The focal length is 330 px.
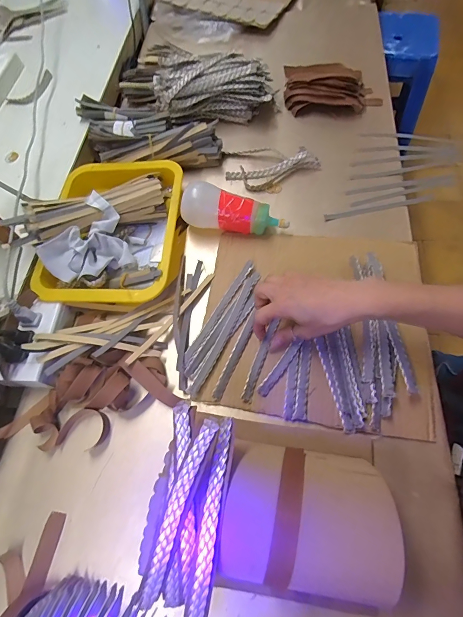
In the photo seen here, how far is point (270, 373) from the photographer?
407 millimetres

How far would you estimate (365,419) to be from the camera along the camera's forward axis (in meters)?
0.379

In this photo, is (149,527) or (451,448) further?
(451,448)

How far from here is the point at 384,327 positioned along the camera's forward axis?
40.6cm

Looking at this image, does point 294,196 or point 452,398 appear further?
point 294,196

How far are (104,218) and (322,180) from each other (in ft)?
1.136

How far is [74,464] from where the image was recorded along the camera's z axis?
39.5 centimetres

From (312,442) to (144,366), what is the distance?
21.9 cm

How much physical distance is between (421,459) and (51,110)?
0.813m

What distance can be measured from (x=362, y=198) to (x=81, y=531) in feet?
1.903

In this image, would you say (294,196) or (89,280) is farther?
(294,196)

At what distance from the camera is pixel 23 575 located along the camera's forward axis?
351 mm

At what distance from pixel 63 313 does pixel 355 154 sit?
0.523 metres

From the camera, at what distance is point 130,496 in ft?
1.263

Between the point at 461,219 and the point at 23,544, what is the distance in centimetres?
160.3

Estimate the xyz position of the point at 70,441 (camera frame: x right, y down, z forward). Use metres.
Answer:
(-0.197, 0.162, 0.405)

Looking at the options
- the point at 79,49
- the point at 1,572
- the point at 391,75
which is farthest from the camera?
the point at 391,75

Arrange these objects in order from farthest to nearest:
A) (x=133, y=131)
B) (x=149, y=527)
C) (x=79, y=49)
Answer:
(x=79, y=49) → (x=133, y=131) → (x=149, y=527)

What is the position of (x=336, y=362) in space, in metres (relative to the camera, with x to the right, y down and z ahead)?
(0.128, 0.067, 0.406)

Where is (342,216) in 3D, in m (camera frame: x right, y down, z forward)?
(0.171, -0.142, 0.510)

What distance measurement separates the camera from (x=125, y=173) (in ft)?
1.792

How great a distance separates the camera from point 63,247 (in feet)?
1.498

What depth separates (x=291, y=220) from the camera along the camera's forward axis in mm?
526
